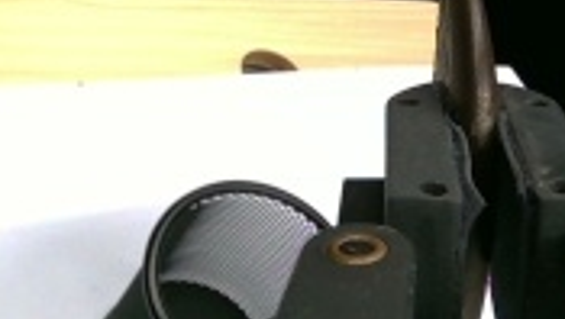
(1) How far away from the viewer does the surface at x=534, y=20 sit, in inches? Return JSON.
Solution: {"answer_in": 55.2}
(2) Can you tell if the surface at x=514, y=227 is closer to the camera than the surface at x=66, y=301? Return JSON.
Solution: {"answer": true}
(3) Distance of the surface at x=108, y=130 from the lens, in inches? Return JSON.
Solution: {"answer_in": 16.4}
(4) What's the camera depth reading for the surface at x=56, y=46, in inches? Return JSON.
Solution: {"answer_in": 18.2}
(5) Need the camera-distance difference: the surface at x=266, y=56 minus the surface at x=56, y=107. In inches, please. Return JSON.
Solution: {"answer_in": 4.8}
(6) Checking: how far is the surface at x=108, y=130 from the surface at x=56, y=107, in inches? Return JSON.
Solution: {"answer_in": 1.1}
